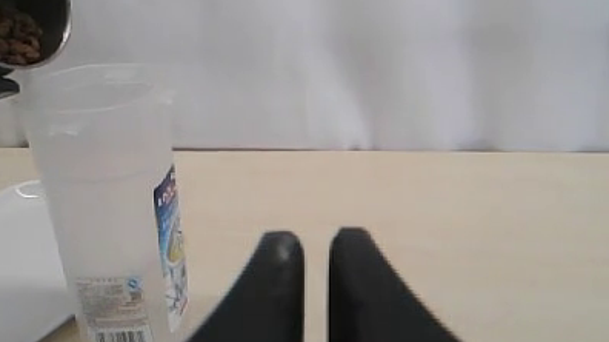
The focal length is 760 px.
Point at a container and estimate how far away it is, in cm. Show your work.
Pixel: (99, 122)
Edge pixels: (52, 221), (179, 209)
Apparent size = sqrt((179 - 52)^2 + (221 - 209)^2) = 128 px
Real size ≈ 6.9 cm
Depth = focal length * real size / apparent size = 760 * 6.9 / 128 = 41.0 cm
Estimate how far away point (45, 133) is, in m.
0.384
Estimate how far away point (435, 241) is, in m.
0.557
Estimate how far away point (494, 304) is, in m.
0.484
